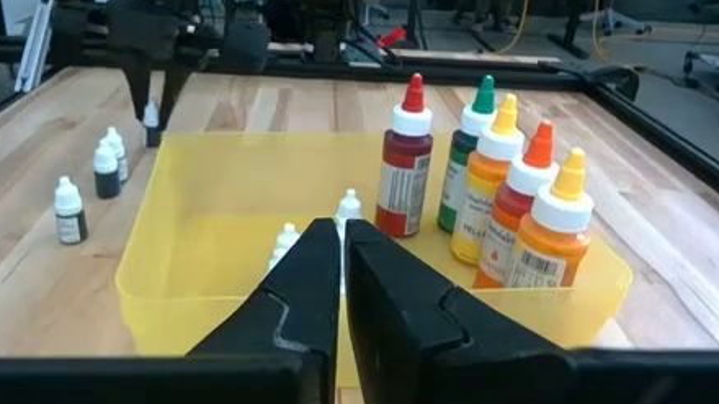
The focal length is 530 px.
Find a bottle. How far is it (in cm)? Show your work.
Position in the image: (406, 141)
Opposite edges: (382, 152), (428, 157)
Apparent size = sqrt((428 - 382)^2 + (157 - 152)^2) = 46 px
True size: about 3.2 cm
Depth = focal length * true size / apparent size = 530 * 3.2 / 46 = 36.9 cm
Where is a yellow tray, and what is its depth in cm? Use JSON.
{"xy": [239, 184], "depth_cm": 40.8}
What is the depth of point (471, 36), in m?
4.682
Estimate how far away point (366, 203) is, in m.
0.425
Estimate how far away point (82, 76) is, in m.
0.721
